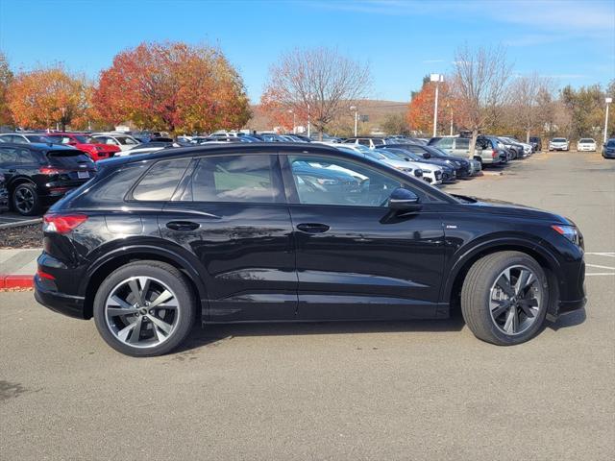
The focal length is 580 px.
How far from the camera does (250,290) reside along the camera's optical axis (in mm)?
4613

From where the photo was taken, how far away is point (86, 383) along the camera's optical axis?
13.8ft

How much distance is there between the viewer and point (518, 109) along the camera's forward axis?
185 ft

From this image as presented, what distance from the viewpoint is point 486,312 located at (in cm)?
469

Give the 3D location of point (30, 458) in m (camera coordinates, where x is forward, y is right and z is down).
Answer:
(3.22, -1.54, 1.27)

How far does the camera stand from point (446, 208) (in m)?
4.75

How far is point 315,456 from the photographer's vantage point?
321cm

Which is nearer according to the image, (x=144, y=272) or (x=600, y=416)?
(x=600, y=416)

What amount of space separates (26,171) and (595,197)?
15556 mm

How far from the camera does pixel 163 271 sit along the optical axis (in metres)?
4.59

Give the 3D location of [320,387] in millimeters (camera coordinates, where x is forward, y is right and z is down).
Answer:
(4105, 92, 1112)

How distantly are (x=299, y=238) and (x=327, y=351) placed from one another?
3.24 ft

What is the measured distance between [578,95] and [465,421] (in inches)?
3095

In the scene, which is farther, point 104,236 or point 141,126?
point 141,126

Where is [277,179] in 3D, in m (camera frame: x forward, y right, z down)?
(4.75, -0.25, -0.42)

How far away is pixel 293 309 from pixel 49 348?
2135 millimetres

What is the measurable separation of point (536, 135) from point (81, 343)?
245 ft

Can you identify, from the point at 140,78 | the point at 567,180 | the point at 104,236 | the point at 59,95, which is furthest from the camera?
the point at 59,95

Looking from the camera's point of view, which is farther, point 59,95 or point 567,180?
point 59,95

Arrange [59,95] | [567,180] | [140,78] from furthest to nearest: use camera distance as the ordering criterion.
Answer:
[59,95] → [140,78] → [567,180]

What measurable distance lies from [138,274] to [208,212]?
73cm

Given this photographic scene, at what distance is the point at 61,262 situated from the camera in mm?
4637

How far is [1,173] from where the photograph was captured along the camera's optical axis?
40.8 ft
